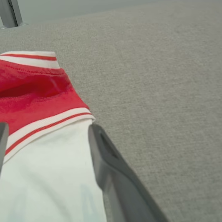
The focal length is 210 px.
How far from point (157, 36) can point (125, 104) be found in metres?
0.136

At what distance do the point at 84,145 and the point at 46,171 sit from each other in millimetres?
37

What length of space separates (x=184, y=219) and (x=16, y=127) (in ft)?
0.465

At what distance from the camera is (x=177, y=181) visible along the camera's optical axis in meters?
0.165

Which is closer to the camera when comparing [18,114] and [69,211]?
[69,211]

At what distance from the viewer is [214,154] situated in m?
0.184

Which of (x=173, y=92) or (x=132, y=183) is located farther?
(x=173, y=92)

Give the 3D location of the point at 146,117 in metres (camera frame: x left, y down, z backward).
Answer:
(-0.030, 0.006, -0.201)

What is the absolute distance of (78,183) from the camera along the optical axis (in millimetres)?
148

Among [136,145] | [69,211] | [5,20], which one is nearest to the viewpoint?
[69,211]

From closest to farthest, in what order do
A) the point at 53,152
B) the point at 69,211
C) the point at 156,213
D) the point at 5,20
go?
the point at 156,213, the point at 69,211, the point at 53,152, the point at 5,20

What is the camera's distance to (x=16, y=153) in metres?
0.154

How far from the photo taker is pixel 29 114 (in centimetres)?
17.8

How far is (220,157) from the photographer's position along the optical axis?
0.182 metres

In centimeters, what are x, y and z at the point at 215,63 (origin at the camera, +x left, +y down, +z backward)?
(-11.1, -5.2, -26.3)

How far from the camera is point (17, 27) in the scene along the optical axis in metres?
0.328

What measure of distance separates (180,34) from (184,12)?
3.10 inches

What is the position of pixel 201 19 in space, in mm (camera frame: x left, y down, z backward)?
(-125, -131, -340)

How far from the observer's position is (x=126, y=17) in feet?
1.149

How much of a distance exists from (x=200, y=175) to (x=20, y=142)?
0.456 ft

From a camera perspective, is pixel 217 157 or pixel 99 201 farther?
pixel 217 157

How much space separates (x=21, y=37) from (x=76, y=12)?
0.368m

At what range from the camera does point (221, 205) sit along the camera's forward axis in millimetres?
158
